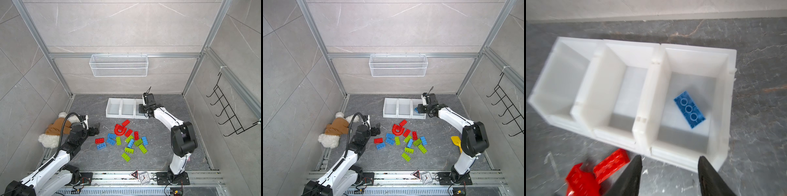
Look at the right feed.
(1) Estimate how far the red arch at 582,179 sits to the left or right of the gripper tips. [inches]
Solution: My estimate is 6.9 inches to the left.
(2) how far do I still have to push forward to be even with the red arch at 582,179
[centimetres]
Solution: About 6.7 centimetres.
